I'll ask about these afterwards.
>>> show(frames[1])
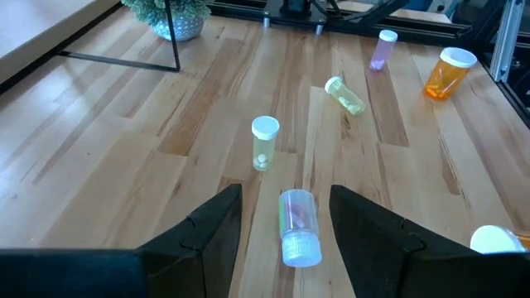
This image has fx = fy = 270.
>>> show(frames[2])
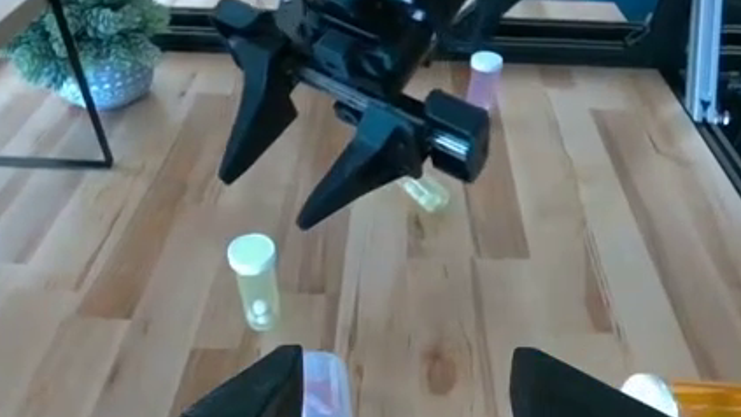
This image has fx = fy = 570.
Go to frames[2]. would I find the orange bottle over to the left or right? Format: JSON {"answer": "right"}
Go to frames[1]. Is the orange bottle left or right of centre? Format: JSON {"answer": "right"}
